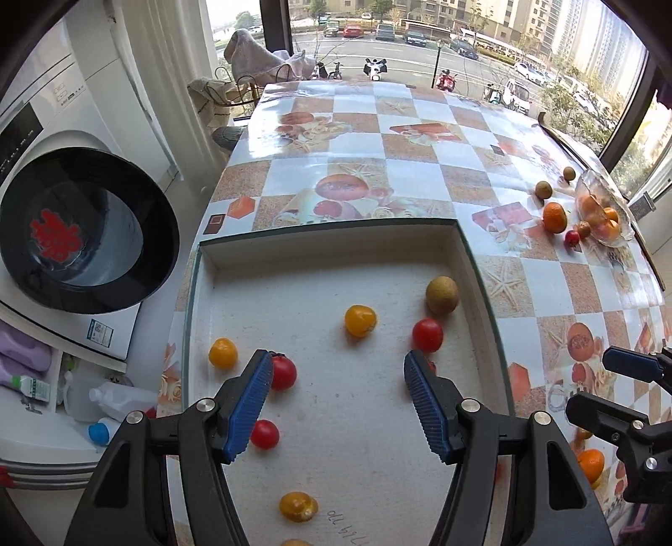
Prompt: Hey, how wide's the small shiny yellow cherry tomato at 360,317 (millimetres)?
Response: Around 21 millimetres.

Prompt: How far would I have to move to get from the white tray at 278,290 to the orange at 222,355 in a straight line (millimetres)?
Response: Around 66 millimetres.

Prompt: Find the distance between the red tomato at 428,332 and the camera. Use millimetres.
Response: Around 164 millimetres.

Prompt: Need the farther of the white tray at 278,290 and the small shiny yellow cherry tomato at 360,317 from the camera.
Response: The white tray.

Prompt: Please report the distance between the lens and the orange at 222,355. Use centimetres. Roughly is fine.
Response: Around 16 centimetres.

